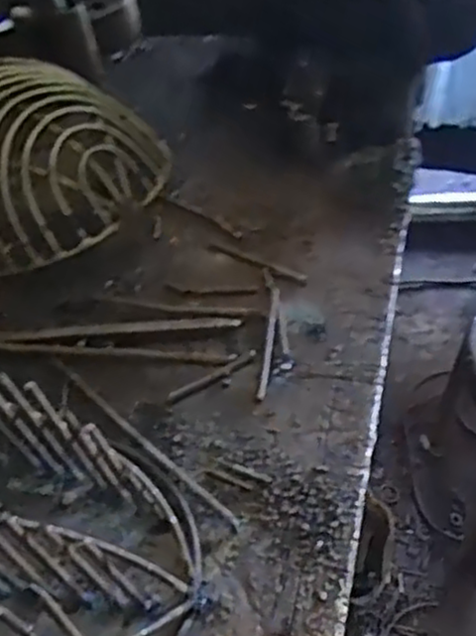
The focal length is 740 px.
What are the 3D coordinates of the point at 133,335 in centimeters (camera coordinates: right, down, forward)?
(-8.1, 1.5, 58.8)

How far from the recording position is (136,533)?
1.575ft

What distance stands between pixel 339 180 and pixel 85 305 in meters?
0.253

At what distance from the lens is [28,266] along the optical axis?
0.641 metres

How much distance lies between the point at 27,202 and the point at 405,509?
994mm

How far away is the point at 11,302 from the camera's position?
64.6 centimetres

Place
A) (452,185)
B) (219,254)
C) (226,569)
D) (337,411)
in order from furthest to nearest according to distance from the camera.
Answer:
(452,185)
(219,254)
(337,411)
(226,569)

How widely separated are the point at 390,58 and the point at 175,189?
9.09 inches

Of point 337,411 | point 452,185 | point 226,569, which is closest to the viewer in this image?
point 226,569

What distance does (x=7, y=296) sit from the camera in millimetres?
647

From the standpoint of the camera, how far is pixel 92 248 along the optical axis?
2.070 feet

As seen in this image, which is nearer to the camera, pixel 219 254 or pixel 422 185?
pixel 219 254

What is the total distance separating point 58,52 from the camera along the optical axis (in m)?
0.953

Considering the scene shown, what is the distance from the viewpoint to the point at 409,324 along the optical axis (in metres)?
1.680

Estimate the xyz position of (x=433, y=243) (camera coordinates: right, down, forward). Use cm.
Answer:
(47.9, -18.0, 181.6)

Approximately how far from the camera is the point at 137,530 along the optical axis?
482 millimetres

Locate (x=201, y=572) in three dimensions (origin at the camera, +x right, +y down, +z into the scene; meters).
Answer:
(-0.023, 0.158, 0.451)

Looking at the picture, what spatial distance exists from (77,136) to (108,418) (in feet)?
0.776

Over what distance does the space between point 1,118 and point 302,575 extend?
43.3 cm

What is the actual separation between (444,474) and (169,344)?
0.992 metres

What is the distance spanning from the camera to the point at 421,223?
1.832 m

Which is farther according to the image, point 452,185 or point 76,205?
point 452,185

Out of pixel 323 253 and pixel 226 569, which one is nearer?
pixel 226 569
